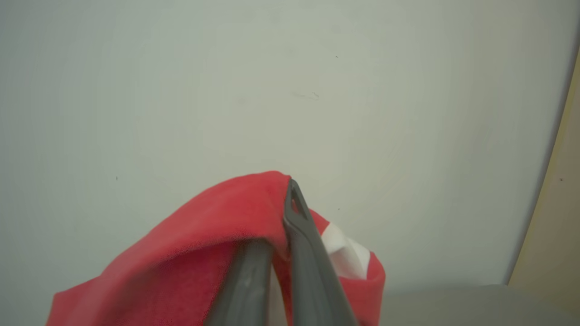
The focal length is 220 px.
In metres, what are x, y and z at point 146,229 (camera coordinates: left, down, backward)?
(0.358, 0.120, -0.524)

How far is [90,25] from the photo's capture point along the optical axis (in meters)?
0.410

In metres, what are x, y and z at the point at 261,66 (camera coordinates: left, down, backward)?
(0.070, -0.268, -0.501)

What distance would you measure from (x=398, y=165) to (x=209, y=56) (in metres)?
0.560

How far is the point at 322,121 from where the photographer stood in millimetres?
556

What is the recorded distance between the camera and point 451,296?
582 mm

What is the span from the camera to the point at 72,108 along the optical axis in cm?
43.8

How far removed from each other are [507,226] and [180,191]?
3.711 feet

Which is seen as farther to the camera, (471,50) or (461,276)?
(461,276)

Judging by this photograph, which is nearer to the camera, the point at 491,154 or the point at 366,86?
the point at 366,86

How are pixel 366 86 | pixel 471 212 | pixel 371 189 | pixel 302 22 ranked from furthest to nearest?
pixel 471 212 → pixel 371 189 → pixel 366 86 → pixel 302 22

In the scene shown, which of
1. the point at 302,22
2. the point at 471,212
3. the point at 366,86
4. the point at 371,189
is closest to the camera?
the point at 302,22

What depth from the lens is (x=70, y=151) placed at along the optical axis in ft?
1.489

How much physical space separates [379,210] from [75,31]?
0.849 metres

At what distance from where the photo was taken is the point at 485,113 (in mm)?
612

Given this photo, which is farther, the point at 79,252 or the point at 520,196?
the point at 520,196

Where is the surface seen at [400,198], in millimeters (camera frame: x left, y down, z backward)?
(-329, 53, -649)

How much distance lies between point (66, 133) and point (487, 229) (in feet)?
4.213

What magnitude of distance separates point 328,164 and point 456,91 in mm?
404

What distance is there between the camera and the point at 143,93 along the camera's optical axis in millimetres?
464

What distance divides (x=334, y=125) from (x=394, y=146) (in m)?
0.183

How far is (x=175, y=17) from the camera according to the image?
0.429 metres

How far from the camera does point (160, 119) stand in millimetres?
483
